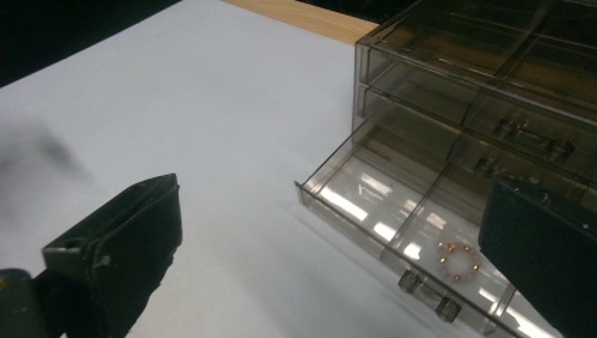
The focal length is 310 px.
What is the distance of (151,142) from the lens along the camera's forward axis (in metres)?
0.320

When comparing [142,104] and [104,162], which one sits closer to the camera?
[104,162]

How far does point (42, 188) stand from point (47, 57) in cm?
30.3

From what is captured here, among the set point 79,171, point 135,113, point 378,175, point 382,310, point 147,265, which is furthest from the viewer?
point 135,113

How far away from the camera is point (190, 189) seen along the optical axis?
276mm

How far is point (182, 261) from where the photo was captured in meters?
0.234

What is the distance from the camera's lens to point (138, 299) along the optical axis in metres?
0.067

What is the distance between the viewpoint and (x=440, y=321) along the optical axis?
0.622ft

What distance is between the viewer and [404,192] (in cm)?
24.7

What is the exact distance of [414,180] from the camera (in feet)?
0.828

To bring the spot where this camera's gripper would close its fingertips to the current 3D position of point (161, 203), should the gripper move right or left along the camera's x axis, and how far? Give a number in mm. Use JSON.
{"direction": "left", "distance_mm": 42}

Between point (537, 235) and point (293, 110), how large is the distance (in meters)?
0.274

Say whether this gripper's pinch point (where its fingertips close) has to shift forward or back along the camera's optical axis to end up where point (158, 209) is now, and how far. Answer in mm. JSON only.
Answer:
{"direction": "back", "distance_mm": 39}

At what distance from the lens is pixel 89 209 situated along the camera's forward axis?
0.274 metres

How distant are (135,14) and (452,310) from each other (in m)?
0.618

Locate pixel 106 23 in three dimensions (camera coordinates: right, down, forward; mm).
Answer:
(-324, -246, 513)

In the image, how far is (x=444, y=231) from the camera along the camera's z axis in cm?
22.3

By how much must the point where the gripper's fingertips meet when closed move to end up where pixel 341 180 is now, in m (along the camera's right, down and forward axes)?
(0.028, 0.004, 0.149)

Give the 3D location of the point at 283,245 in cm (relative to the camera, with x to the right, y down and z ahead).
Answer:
(-1.1, 5.9, 23.3)

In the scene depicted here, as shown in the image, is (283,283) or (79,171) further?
(79,171)

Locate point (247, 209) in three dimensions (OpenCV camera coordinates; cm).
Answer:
(-4.3, 3.4, 25.6)

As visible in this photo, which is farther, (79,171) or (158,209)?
(79,171)

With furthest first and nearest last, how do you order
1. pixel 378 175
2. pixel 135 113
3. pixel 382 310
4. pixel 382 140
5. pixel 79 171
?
pixel 135 113, pixel 79 171, pixel 382 140, pixel 378 175, pixel 382 310

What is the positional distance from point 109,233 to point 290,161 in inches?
8.91

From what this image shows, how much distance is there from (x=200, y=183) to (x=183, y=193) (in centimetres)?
1.7

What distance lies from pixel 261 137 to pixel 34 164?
24.2 cm

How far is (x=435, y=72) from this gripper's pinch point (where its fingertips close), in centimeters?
11.7
